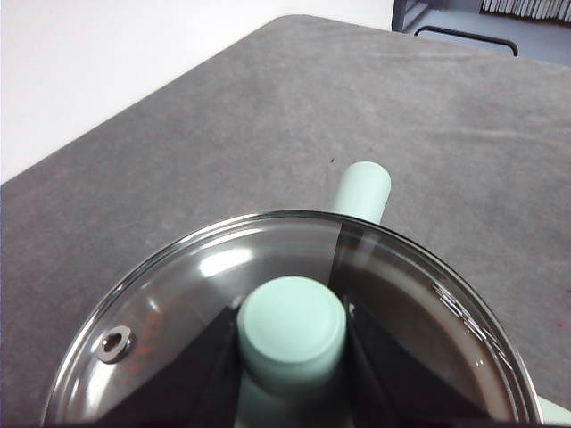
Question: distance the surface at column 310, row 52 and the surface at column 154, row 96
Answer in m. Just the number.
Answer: 0.253

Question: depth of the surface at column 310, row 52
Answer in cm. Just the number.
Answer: 64.4

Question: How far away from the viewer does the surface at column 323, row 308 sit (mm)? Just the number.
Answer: 98

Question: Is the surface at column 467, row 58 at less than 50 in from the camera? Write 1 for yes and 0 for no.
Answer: 1

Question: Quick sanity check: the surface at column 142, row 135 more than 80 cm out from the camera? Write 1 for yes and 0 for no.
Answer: 0

